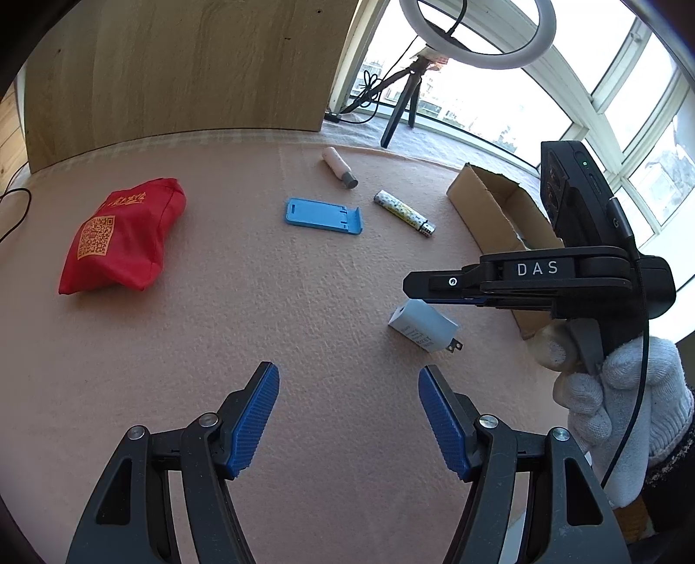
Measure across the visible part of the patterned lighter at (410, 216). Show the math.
True span ≈ 8.1 cm
Edge pixels: (376, 193), (433, 231)
Span in pixels = √((433 − 376)² + (231 − 193)²) = 69 px
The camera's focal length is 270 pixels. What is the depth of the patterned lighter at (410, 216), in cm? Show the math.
Distance = focal length × true span / span in pixels = 270 × 8.1 / 69 = 31.7 cm
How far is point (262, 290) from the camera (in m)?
0.21
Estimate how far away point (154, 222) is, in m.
0.16
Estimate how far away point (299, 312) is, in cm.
20.8
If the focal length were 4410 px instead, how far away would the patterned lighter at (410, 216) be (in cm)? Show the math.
Distance = focal length × true span / span in pixels = 4410 × 8.1 / 69 = 517.7 cm
